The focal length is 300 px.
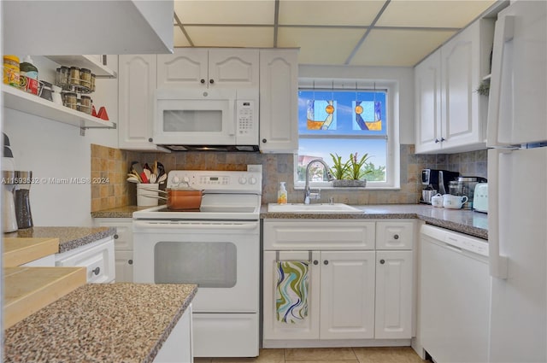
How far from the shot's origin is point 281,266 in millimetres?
1834

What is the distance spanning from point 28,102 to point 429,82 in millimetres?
2415

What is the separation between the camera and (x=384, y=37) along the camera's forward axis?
203cm

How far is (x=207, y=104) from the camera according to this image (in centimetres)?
209

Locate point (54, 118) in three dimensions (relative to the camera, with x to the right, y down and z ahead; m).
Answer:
(-1.10, -0.32, 1.50)

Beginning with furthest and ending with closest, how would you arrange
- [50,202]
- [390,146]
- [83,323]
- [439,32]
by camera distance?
[390,146]
[439,32]
[50,202]
[83,323]

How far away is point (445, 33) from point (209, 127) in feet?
5.56

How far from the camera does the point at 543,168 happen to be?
90 centimetres

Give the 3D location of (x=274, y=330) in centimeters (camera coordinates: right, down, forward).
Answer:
(1, 94, 187)

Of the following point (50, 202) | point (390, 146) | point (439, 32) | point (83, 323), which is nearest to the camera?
point (83, 323)

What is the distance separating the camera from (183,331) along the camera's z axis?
65cm

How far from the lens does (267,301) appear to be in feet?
6.09

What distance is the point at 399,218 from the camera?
189cm

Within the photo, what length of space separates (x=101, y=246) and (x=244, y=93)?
1.34 meters

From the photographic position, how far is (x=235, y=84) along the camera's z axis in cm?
217

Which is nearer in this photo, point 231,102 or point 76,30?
point 76,30

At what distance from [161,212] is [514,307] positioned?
5.72ft

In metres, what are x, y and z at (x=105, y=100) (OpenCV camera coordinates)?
(-1.15, -0.56, 2.05)

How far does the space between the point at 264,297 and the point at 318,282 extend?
349 millimetres

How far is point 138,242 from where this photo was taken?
1.79 meters

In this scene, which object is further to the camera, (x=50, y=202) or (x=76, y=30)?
(x=50, y=202)

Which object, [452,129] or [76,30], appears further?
[452,129]

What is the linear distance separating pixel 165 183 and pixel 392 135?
198 centimetres
